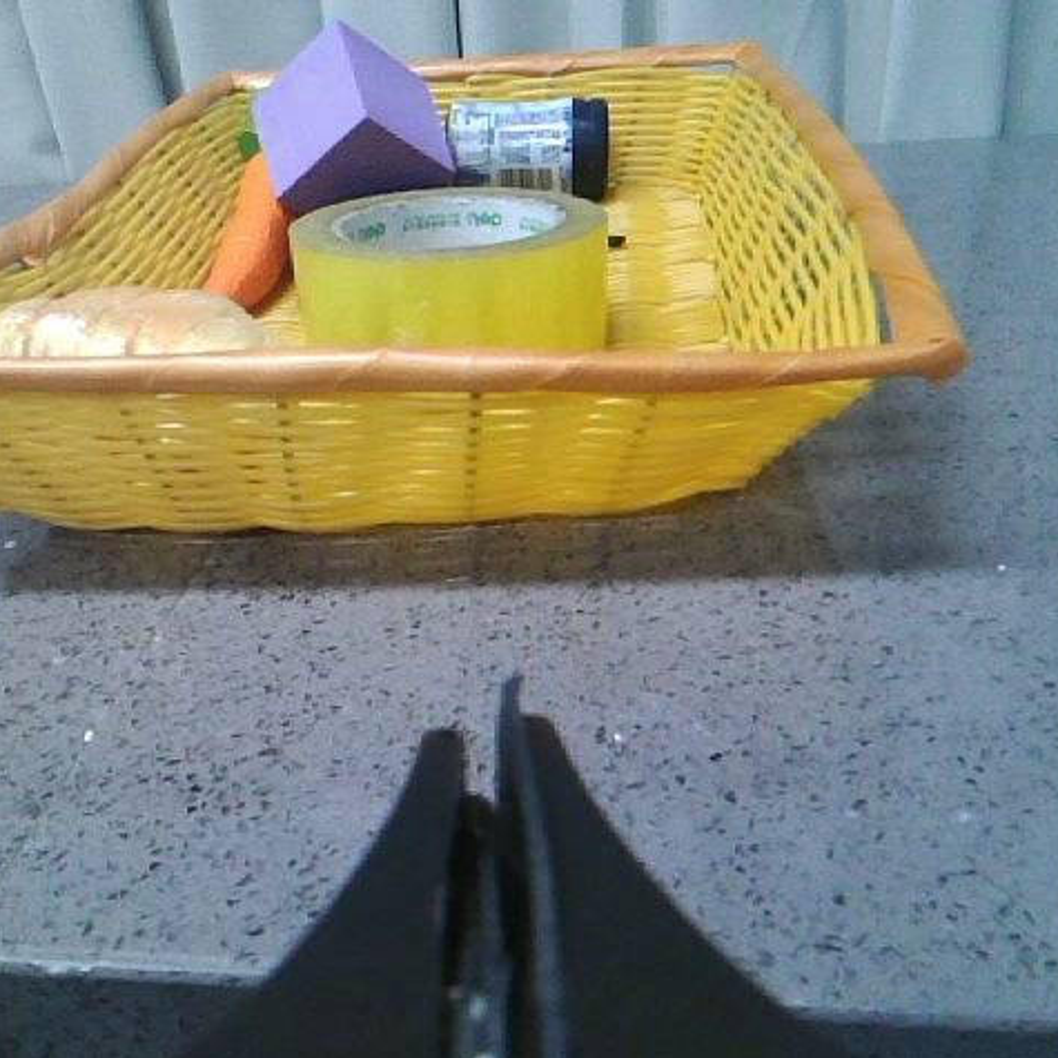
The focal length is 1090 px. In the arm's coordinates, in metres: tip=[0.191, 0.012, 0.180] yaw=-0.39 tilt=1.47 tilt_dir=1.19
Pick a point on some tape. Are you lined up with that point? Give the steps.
Tape: at (448, 266)
Spot straight below the gripper: below the image
Error right in the image ≈ -0.011 m
Error up in the image ≈ 0.245 m
Image right, in the arm's axes = (cos(yaw), sin(yaw)) = (cos(-0.39), sin(-0.39)) = (0.925, -0.380)
Image up, in the arm's axes = (-sin(yaw), cos(yaw)) = (0.380, 0.925)
Move = error right × image right + error up × image up = -0.011 × (0.925, -0.380) + 0.245 × (0.380, 0.925) = (0.083, 0.231) m
Target = tip + move = (0.191, 0.012) + (0.083, 0.231) = (0.274, 0.243) m
Distance to move = √(0.083² + 0.231²) = 0.245 m
Lined up (within 0.02 m)? 0.245 ≥ 0.02, so no
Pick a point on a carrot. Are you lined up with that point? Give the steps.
Carrot: at (248, 230)
Spot straight below the gripper: below the image
Error right in the image ≈ -0.103 m
Error up in the image ≈ 0.387 m
Image right, in the arm's axes = (cos(yaw), sin(yaw)) = (cos(-0.39), sin(-0.39)) = (0.925, -0.380)
Image up, in the arm's axes = (-sin(yaw), cos(yaw)) = (0.380, 0.925)
Move = error right × image right + error up × image up = -0.103 × (0.925, -0.380) + 0.387 × (0.380, 0.925) = (0.052, 0.397) m
Target = tip + move = (0.191, 0.012) + (0.052, 0.397) = (0.243, 0.409) m
Distance to move = √(0.052² + 0.397²) = 0.400 m
Lined up (within 0.02 m)? 0.400 ≥ 0.02, so no
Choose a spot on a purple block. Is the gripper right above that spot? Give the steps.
Purple block: at (348, 116)
Spot straight below the gripper: below the image
Error right in the image ≈ -0.054 m
Error up in the image ≈ 0.397 m
Image right, in the arm's axes = (cos(yaw), sin(yaw)) = (cos(-0.39), sin(-0.39)) = (0.925, -0.380)
Image up, in the arm's axes = (-sin(yaw), cos(yaw)) = (0.380, 0.925)
Move = error right × image right + error up × image up = -0.054 × (0.925, -0.380) + 0.397 × (0.380, 0.925) = (0.101, 0.388) m
Target = tip + move = (0.191, 0.012) + (0.101, 0.388) = (0.292, 0.400) m
Distance to move = √(0.101² + 0.388²) = 0.401 m
Lined up (within 0.02 m)? 0.401 ≥ 0.02, so no
